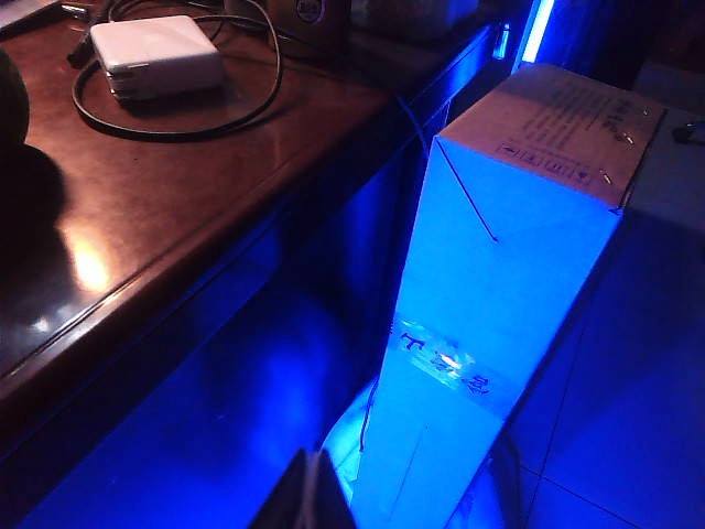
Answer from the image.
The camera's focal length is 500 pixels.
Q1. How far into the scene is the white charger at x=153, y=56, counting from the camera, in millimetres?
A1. 356mm.

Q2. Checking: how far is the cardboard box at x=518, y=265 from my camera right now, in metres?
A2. 0.320m.

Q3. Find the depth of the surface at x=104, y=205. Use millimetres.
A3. 277mm.

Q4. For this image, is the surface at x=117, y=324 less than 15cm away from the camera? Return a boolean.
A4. False

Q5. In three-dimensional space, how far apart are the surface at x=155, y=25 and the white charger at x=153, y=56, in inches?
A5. 2.2in.

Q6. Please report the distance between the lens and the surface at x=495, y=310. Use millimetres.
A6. 350mm.

